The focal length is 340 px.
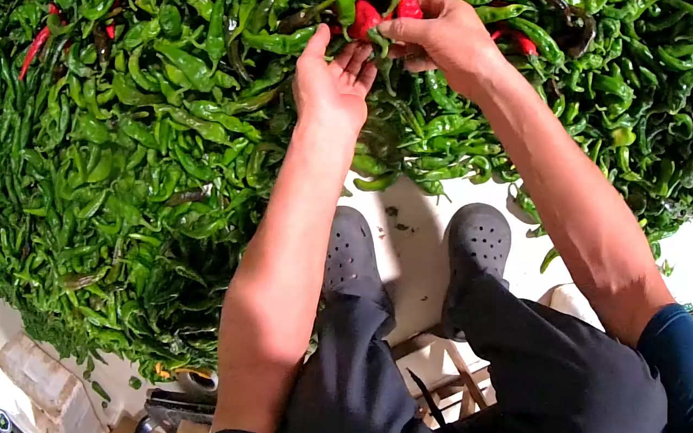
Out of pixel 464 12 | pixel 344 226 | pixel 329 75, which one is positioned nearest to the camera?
pixel 464 12

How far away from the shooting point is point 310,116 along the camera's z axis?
30.3cm

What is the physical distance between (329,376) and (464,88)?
0.287 metres

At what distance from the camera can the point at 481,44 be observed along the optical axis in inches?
9.76

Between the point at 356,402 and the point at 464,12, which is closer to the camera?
the point at 356,402

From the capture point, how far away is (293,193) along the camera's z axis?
294 millimetres

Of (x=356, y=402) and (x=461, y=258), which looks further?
(x=461, y=258)

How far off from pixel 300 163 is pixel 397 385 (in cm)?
22.2

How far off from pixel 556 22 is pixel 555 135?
0.709 ft

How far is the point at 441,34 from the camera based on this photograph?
256mm

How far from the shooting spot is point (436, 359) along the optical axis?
682mm

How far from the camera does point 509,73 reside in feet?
0.810

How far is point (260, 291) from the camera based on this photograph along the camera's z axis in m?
0.274

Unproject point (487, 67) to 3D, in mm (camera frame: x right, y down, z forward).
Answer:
(118, -131, 250)

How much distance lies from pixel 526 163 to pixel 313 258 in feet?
0.706

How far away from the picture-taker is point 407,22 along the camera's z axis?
27.3cm

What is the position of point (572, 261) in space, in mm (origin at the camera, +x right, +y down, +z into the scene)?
(217, 46, 270)

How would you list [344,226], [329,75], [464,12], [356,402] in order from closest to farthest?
1. [356,402]
2. [464,12]
3. [329,75]
4. [344,226]

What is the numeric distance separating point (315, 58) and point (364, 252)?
32.4 cm

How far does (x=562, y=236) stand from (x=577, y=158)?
0.077 m

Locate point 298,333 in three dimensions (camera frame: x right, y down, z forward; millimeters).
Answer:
(-46, 106, 292)

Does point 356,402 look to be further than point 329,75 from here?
No

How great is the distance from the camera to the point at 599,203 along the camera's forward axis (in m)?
0.228
